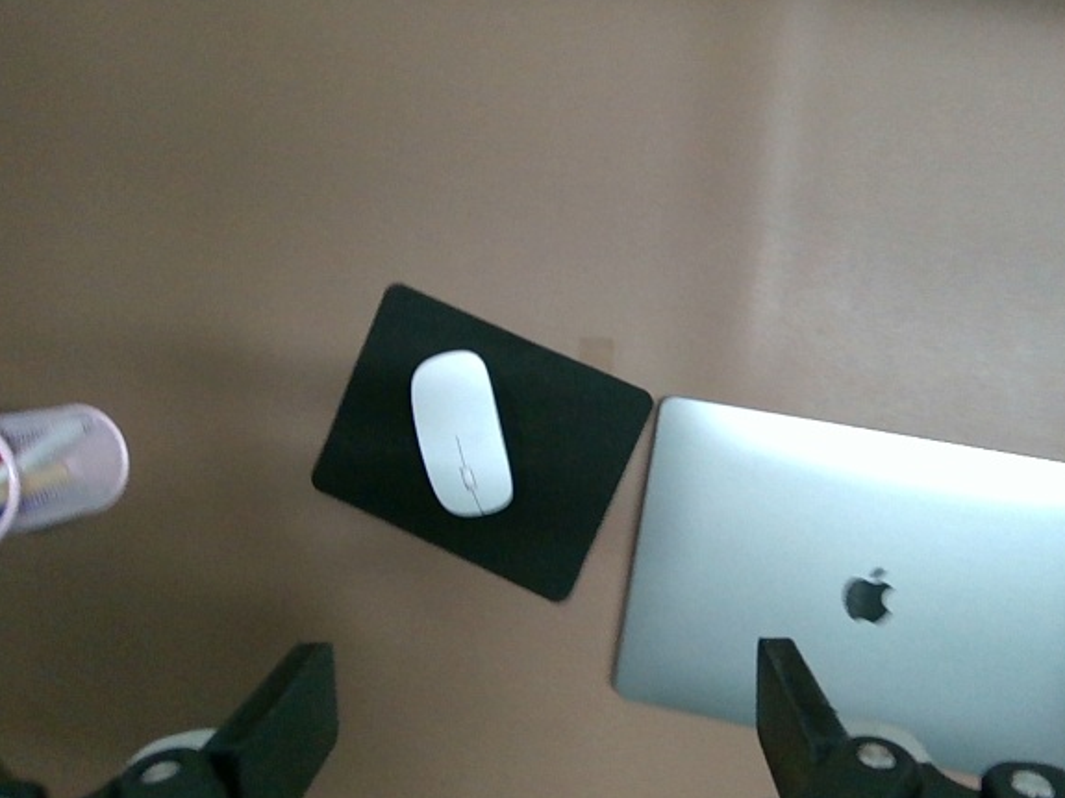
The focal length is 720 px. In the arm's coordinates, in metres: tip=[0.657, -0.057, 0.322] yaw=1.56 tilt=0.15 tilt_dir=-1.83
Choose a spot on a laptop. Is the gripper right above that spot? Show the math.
Laptop: pixel (941, 578)
Spot straight below the gripper: (649, 448)
Error right in the image ≈ 0.189 m
Error up in the image ≈ -0.085 m
Image right, in the arm's axes = (cos(yaw), sin(yaw)) = (cos(1.56), sin(1.56)) = (0.011, 1.000)
Image up, in the arm's axes = (-sin(yaw), cos(yaw)) = (-1.000, 0.011)
Move = error right × image right + error up × image up = 0.189 × (0.011, 1.000) + (-0.085) × (-1.000, 0.011) = (0.087, 0.188) m
Target = tip + move = (0.657, -0.057) + (0.087, 0.188) = (0.744, 0.131) m
Length of the move = √(0.087² + 0.188²) = 0.207 m
Lined up (within 0.02 m)? 0.207 ≥ 0.02, so no
